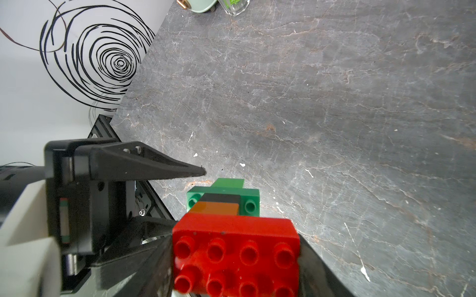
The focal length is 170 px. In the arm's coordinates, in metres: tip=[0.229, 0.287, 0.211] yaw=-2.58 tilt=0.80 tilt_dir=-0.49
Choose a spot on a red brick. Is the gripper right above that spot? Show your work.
Red brick: pixel (235, 254)
Spot straight below the gripper: (234, 242)
Gap right in the image ≈ 0.012 m
Gap up in the image ≈ 0.003 m
Image right, in the arm's axes = (cos(yaw), sin(yaw)) = (cos(-2.58), sin(-2.58)) = (-0.846, -0.533)
Image up, in the arm's axes = (-sin(yaw), cos(yaw)) = (0.533, -0.846)
Move = gap right * image right + gap up * image up = 0.012 * (-0.846, -0.533) + 0.003 * (0.533, -0.846) = (-0.009, -0.009) m
New position = tip + move = (0.229, 0.287) + (-0.009, -0.009) = (0.220, 0.278) m
Length of the move = sqrt((-0.009)^2 + (-0.009)^2) = 0.013 m
Lined up (within 0.02 m)? 0.013 < 0.02, so yes
